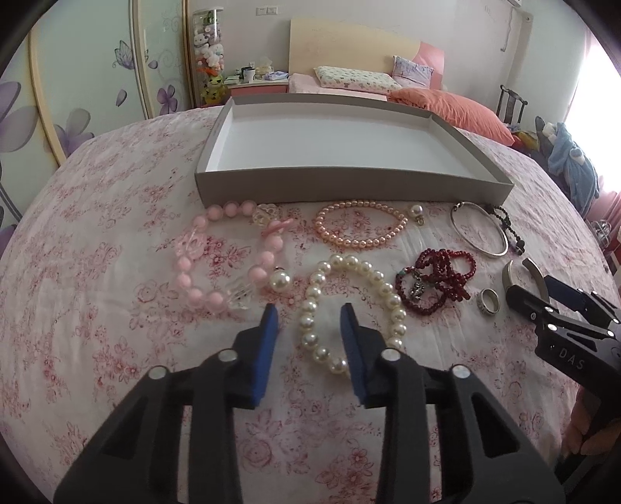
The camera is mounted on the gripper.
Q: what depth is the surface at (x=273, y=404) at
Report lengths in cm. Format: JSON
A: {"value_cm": 9.9}
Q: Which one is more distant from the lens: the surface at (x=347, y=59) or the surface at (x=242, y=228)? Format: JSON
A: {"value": "surface at (x=347, y=59)"}
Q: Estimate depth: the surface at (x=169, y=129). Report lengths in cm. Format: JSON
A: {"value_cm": 28.1}
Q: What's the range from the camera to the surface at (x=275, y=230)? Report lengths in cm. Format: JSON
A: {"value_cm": 15.1}
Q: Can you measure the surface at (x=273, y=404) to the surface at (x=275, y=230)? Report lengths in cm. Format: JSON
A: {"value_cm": 10.3}
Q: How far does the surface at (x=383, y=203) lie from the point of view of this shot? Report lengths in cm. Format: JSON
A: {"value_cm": 19.4}
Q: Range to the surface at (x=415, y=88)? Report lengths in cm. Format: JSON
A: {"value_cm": 105.3}
